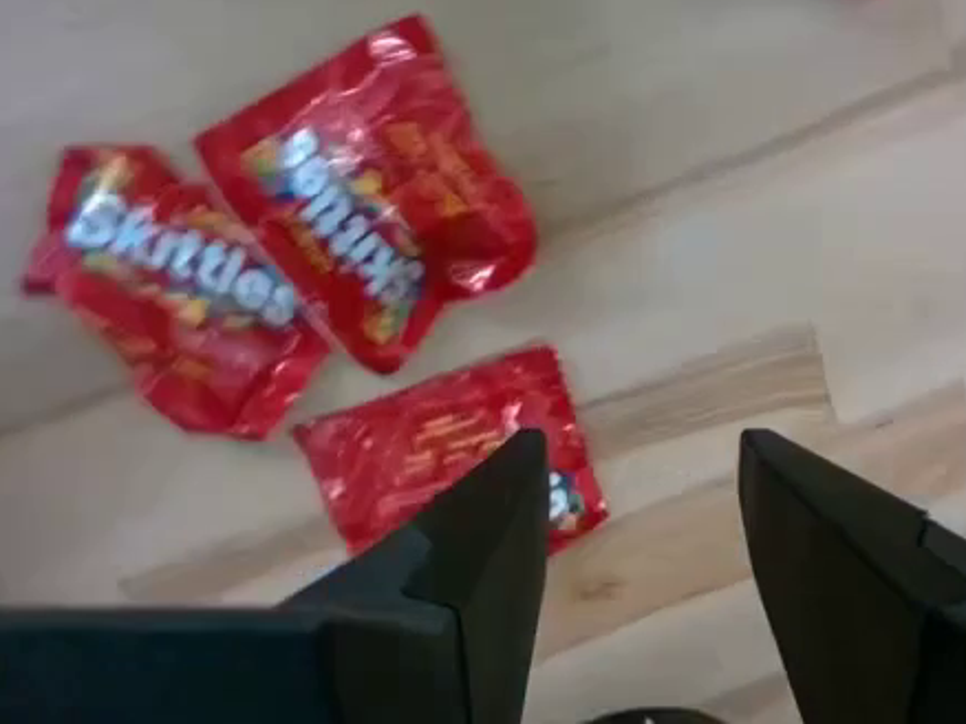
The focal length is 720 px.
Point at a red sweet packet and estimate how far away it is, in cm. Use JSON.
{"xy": [166, 281], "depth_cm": 18.4}
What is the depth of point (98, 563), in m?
0.22
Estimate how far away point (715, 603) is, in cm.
25.8
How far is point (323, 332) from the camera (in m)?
0.21
